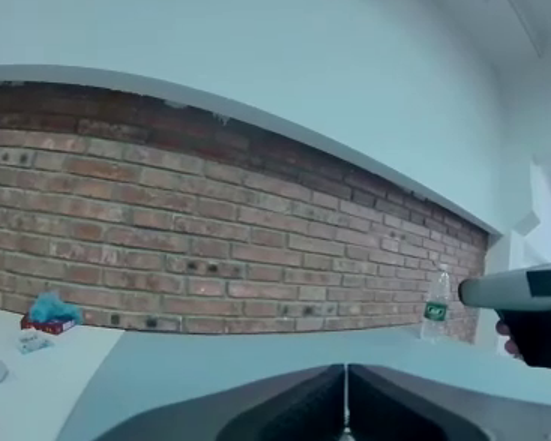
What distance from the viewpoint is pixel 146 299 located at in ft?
1.97

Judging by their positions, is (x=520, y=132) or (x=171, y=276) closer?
(x=171, y=276)

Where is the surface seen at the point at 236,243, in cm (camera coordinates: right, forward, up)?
(-11.7, 69.1, -6.7)

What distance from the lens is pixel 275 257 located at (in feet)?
2.37

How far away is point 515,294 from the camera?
0.288 ft

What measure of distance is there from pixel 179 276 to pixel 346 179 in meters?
0.65

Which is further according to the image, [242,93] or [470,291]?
[242,93]

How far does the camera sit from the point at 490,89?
3.929ft

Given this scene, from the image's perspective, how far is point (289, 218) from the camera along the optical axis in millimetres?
746

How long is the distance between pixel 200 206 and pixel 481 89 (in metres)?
1.95

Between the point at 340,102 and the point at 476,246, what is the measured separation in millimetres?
1346

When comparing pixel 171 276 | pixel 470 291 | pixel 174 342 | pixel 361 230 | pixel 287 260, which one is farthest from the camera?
pixel 361 230

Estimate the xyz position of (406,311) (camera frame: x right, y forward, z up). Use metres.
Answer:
(0.598, 0.871, -0.424)

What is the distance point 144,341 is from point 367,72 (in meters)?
1.11

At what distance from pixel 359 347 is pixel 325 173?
613 mm

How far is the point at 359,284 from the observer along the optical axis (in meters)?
0.81

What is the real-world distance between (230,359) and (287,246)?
0.38 metres

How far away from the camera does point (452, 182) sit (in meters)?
0.87

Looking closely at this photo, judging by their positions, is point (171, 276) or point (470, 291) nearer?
point (470, 291)

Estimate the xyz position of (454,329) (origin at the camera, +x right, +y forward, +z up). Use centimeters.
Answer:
(107.0, 97.8, -66.0)

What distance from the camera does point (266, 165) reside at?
74.0cm

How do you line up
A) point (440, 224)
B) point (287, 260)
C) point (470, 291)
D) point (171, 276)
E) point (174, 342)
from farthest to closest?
point (440, 224)
point (287, 260)
point (171, 276)
point (174, 342)
point (470, 291)

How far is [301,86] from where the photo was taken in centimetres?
65.8
